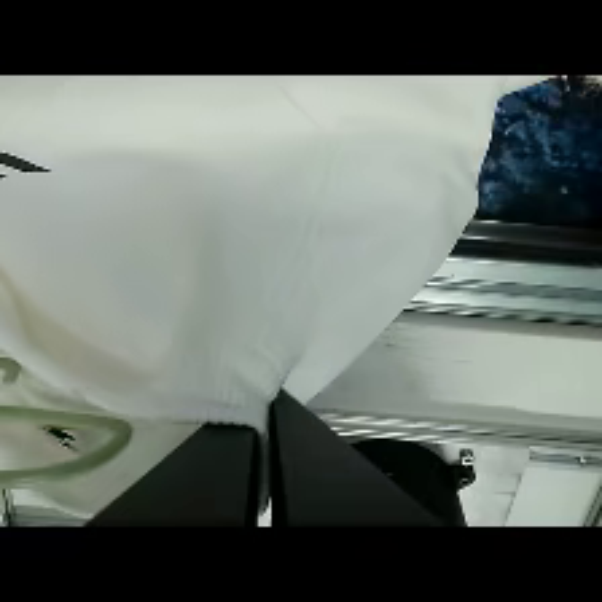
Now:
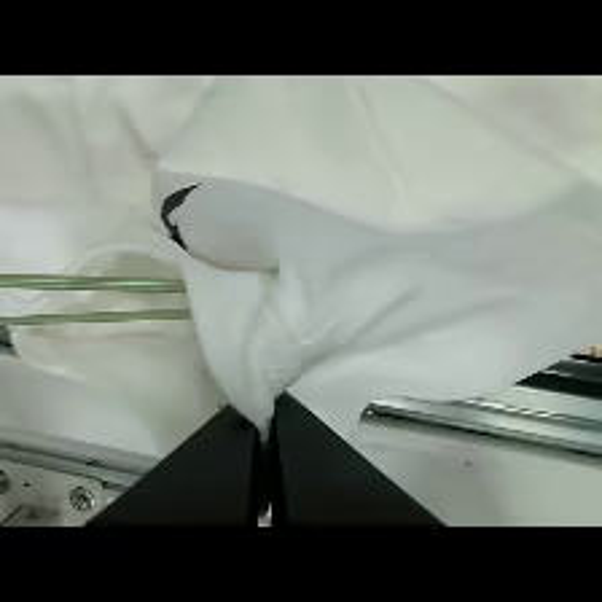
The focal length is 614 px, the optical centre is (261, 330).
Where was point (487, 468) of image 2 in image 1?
[411, 350]
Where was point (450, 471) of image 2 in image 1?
[372, 357]
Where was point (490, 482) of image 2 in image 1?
[414, 363]
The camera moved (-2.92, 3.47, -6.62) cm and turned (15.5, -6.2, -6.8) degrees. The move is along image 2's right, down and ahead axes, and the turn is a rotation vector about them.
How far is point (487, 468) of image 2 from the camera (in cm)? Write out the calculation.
Match in image 1: (411, 350)
Lens distortion: small
With the camera's turn undone = (411, 350) rotated by (-15.5, 6.2, 6.8) degrees = (480, 549)
Shift in y = 549 - 468 = 81 px
Pixels from centre = 549 - 330 = 219 px
Depth = (focal length · move down - pixels from centre · move ahead) / shift = (614 · 3.47 - 219 · (-6.62)) / 81 = (2130.58 - (-1449.78)) / 81 = 3580.36 / 81 = 44.2 cm
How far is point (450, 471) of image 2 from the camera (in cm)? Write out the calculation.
Match in image 1: (372, 357)
Lens distortion: small
With the camera's turn undone = (372, 357) rotated by (-15.5, 6.2, 6.8) degrees = (436, 551)
Shift in y = 551 - 471 = 80 px
Pixels from centre = 551 - 330 = 221 px
Depth = (focal length · move down - pixels from centre · move ahead) / shift = (614 · 3.47 - 221 · (-6.62)) / 80 = (2130.58 - (-1463.02)) / 80 = 3593.6 / 80 = 44.9 cm
